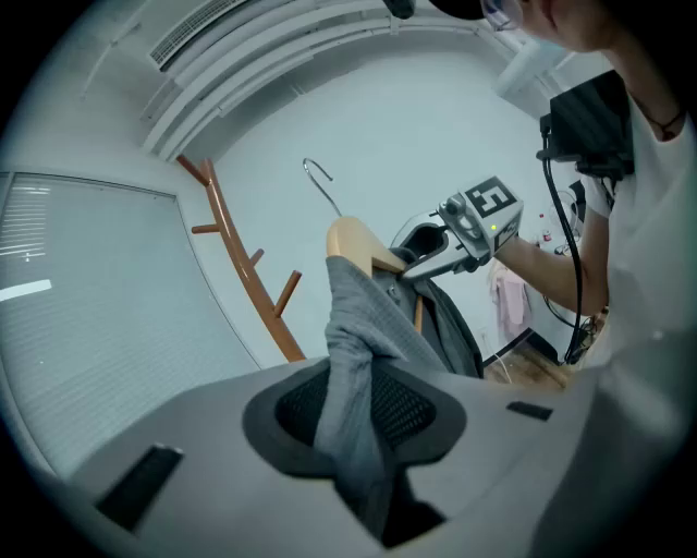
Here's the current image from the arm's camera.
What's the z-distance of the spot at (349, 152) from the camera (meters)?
0.786 m
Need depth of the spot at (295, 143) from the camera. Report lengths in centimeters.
80.2 cm
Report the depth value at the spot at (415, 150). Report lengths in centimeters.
76.3 cm
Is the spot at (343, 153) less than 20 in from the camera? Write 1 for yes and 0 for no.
0
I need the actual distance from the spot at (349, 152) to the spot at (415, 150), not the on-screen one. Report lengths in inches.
15.0 in
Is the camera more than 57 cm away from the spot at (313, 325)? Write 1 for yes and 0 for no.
1
